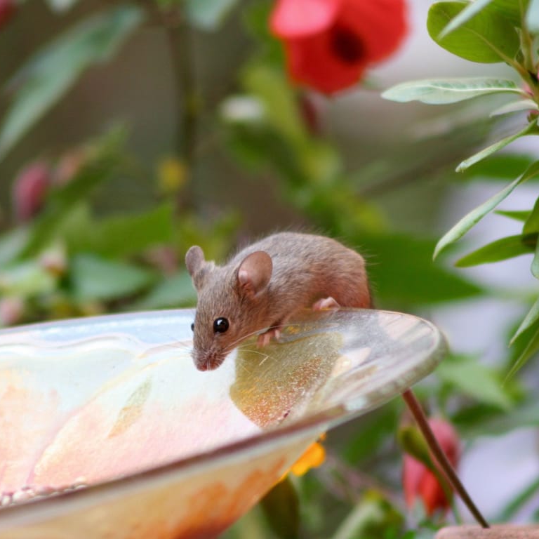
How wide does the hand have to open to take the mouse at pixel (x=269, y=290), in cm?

Looks like 3.2 cm.

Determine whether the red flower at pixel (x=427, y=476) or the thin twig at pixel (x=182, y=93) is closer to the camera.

That's the red flower.

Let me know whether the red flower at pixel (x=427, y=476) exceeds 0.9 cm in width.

Yes.

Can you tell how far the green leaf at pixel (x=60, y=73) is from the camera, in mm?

674 mm or so.

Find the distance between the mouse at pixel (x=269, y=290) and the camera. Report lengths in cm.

Estimated at 50.0 cm.

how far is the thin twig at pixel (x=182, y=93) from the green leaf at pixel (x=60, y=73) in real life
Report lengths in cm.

10.3 cm

